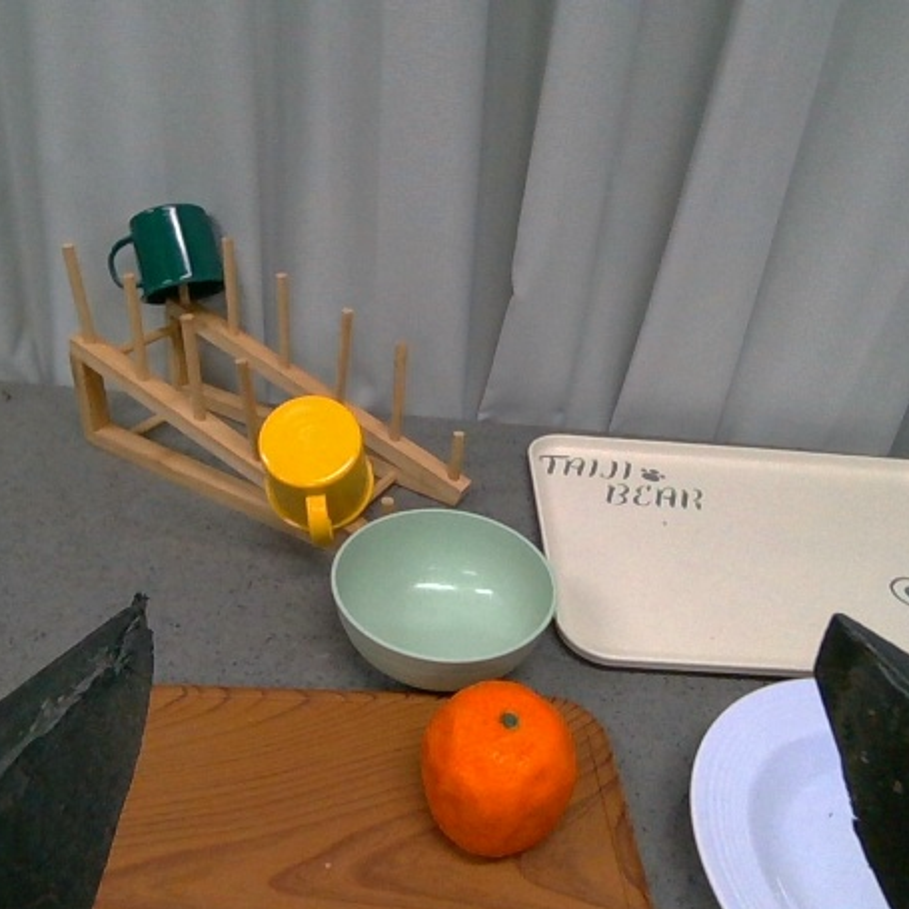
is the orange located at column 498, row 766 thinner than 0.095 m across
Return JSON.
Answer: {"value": true}
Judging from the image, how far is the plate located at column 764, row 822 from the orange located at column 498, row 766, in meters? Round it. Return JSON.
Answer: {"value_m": 0.15}
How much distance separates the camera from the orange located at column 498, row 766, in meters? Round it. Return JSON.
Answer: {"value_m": 0.35}
